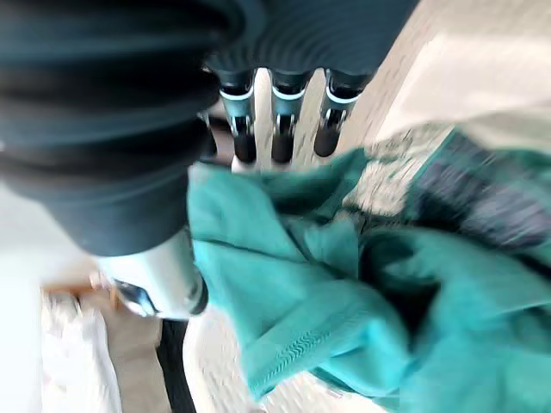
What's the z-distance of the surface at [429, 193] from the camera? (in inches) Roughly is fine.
It's roughly 5 in from the lens.
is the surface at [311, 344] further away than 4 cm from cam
Yes.
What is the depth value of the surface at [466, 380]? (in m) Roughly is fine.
The camera is 0.09 m from the surface at [466, 380].
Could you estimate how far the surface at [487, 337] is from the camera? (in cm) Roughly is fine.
Around 9 cm.
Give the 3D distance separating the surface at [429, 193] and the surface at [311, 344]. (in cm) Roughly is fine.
It comes to 9 cm.
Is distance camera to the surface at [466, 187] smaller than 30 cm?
Yes.
